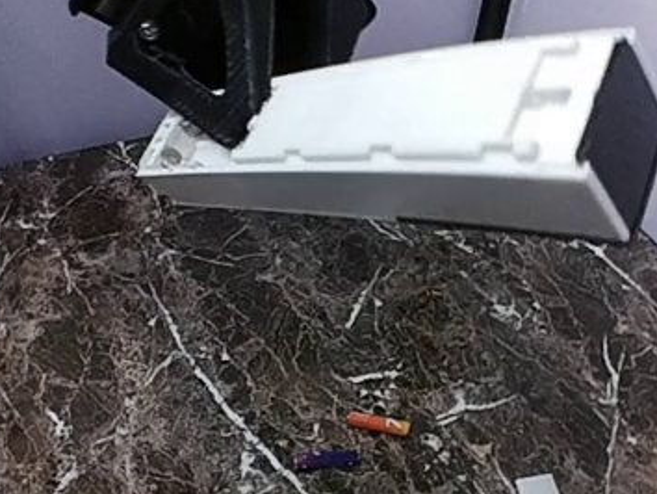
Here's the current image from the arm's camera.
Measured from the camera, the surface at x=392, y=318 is 52.2 cm away.
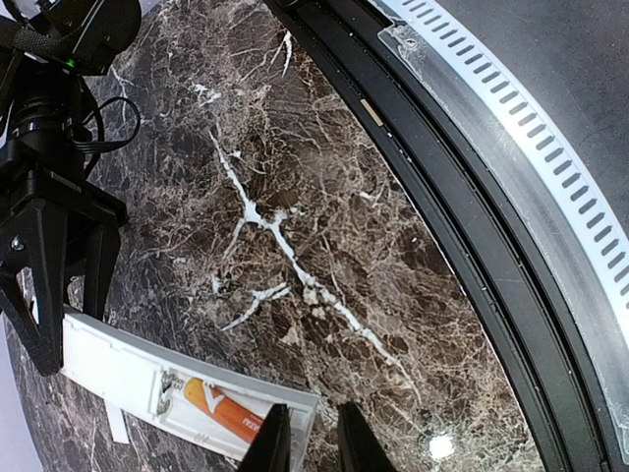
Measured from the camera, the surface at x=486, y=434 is 18.2 cm away.
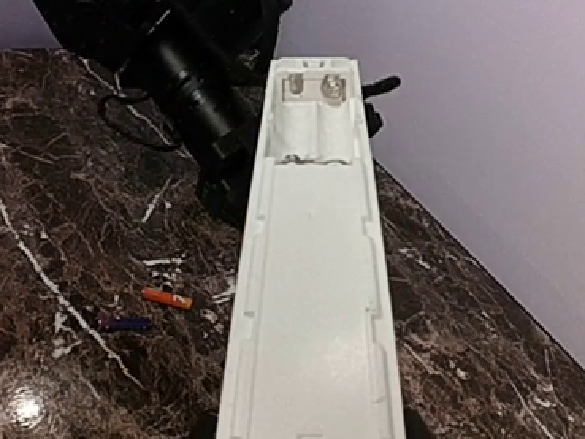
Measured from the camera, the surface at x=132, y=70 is 36.0 cm away.
